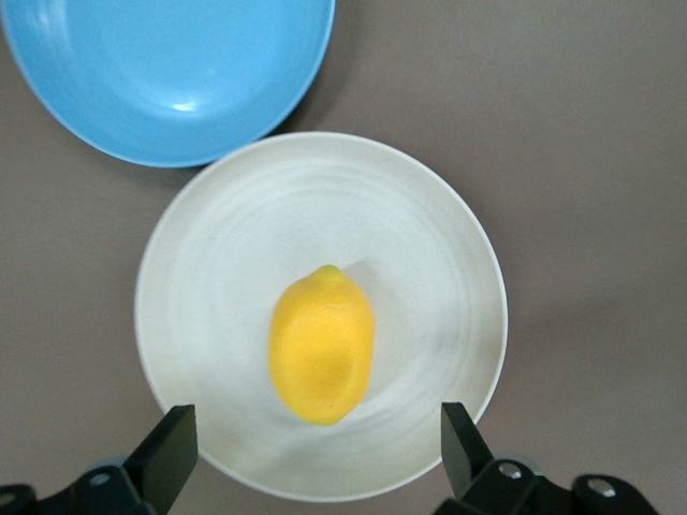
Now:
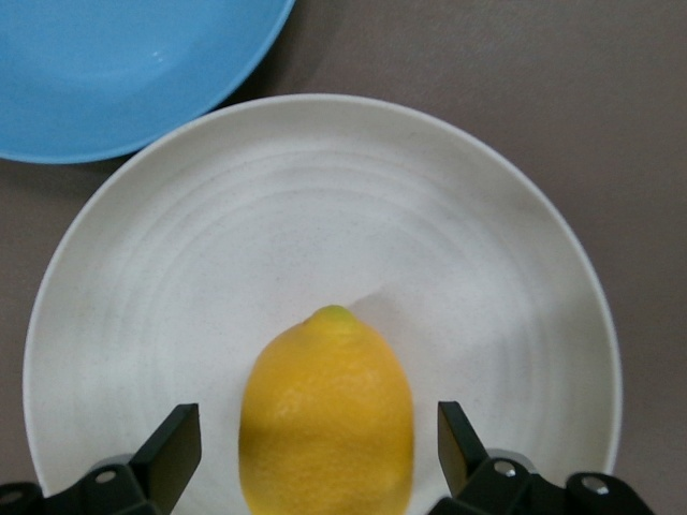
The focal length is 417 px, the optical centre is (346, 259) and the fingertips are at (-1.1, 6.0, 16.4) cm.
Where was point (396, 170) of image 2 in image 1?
[378, 180]
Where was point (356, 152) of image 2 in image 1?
[352, 168]
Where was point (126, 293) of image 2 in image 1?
[196, 252]
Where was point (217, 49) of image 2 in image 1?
[265, 94]
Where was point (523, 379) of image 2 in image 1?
[454, 324]
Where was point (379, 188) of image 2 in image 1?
[367, 192]
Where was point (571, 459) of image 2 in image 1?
[479, 375]
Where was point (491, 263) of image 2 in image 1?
[438, 246]
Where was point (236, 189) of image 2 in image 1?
[272, 187]
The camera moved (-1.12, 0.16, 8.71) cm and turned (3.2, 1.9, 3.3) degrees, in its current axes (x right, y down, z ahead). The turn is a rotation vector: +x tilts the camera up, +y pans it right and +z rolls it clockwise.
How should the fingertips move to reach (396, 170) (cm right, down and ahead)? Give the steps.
Same point in image 1: (378, 180)
Lens distortion: small
Without the rotation = (378, 180) rotated by (-3.2, -1.9, -3.3) degrees = (360, 203)
Disparity in x = 360 - 396 = -36 px
Pixels from centre = 360 - 346 = 14 px
Depth = (focal length * move right - pixels from centre * move ahead) / disparity = (417 * (-1.12) - 14 * 8.71) / (-36) = (-467.04 - 121.94) / (-36) = -588.98 / (-36) = 16.4 cm
Right of the camera = (x - centre x) * depth / focal length = (396 - 346) * 16.4 / 417 = 2.0 cm
Down from the camera = (y - centre y) * depth / focal length = (170 - 259) * 16.4 / 417 = -3.5 cm
From the fingertips = (right, down, depth) - fingertips = (2.0, -3.5, 16.4) - (-1.1, 6.0, 16.4) = (3.1, -9.5, 0.0) cm
Between the fingers? no
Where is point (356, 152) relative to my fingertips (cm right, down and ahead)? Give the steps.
Same point in image 1: (352, 168)
Lens distortion: small
Without the rotation = (352, 168) rotated by (-3.2, -1.9, -3.3) degrees = (334, 192)
Disparity in y = 192 - 152 = 40 px
Pixels from centre = 192 - 259 = -67 px
Depth = (focal length * move down - pixels from centre * move ahead) / disparity = (417 * 0.16 - (-67) * 8.71) / 40 = (66.72 - (-583.57)) / 40 = 650.29 / 40 = 16.3 cm
Right of the camera = (x - centre x) * depth / focal length = (356 - 346) * 16.3 / 417 = 0.4 cm
Down from the camera = (y - centre y) * depth / focal length = (152 - 259) * 16.3 / 417 = -4.2 cm
From the fingertips = (right, down, depth) - fingertips = (0.4, -4.2, 16.3) - (-1.1, 6.0, 16.4) = (1.5, -10.2, -0.1) cm
Between the fingers? no
